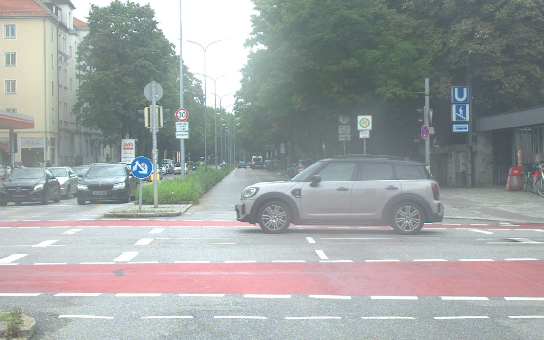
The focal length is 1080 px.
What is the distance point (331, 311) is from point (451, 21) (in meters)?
40.4

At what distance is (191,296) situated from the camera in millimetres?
11976

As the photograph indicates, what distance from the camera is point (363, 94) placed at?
46.9 metres

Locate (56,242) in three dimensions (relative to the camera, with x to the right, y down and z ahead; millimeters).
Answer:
(-4001, 1337, 20029)

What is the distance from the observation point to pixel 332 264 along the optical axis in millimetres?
15676

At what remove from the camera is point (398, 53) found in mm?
46921

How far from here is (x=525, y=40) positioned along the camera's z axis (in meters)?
45.6

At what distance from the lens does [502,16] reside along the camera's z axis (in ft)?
152

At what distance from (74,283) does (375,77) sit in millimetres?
41682

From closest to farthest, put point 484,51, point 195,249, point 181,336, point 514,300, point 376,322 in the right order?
point 181,336, point 376,322, point 514,300, point 195,249, point 484,51

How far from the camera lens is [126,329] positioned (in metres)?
9.70

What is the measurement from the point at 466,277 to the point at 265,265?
122 inches

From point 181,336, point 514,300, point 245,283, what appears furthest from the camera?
point 245,283

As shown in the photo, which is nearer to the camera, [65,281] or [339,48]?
[65,281]

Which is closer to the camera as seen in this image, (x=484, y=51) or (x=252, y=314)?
(x=252, y=314)

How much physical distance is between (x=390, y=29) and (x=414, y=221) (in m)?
29.4

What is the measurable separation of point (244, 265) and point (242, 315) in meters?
5.01

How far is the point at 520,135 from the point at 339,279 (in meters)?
34.6

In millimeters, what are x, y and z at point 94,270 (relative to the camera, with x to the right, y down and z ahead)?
(-2464, 1388, 15017)

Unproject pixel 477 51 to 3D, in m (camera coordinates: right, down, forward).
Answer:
(8.71, -4.99, 46.02)

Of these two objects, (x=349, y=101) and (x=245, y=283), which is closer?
(x=245, y=283)

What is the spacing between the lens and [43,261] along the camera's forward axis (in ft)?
54.1

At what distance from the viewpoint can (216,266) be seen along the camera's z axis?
1549cm
